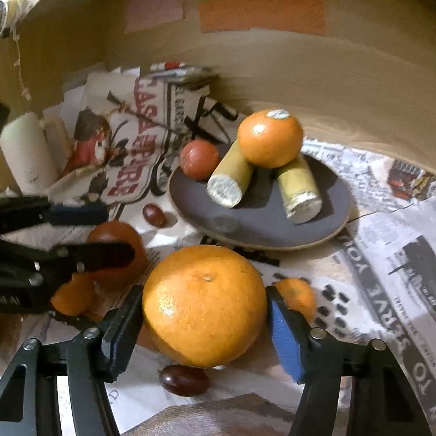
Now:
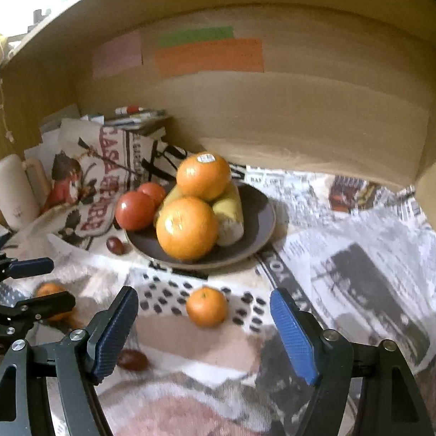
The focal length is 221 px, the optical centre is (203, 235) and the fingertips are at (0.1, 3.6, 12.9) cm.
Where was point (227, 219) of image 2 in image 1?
[302, 192]
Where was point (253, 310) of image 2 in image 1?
[336, 308]
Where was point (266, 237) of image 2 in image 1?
[344, 219]
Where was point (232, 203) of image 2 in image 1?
[306, 173]
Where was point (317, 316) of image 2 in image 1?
[397, 316]
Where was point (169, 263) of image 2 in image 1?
[230, 241]
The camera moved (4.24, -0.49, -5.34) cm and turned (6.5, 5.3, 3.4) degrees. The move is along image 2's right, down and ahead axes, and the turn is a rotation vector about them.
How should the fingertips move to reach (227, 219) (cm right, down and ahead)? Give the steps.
In image 1: (302, 192)
Lens distortion: too large to triangulate
Estimated depth ≈ 23.6 cm
Right of the camera = (x - centre x) · depth / focal length = (227 - 203) · 23.6 / 221 = 2.6 cm
Down from the camera = (y - centre y) · depth / focal length = (219 - 235) · 23.6 / 221 = -1.7 cm
From the fingertips = (right, down, depth) - fingertips = (2.6, -1.7, 23.6) - (0.1, 3.6, 12.9) = (2.5, -5.3, 10.7) cm
Between the fingers? no
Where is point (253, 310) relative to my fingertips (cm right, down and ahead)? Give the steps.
In image 1: (336, 308)
Lens distortion: too large to triangulate
Estimated depth ≈ 18.7 cm
Right of the camera ≈ 4.5 cm
Down from the camera ≈ 6.7 cm
From the fingertips = (right, down, depth) - fingertips = (4.5, 6.7, 18.7) - (0.1, 3.6, 12.9) = (4.4, 3.1, 5.8) cm
Between the fingers? no
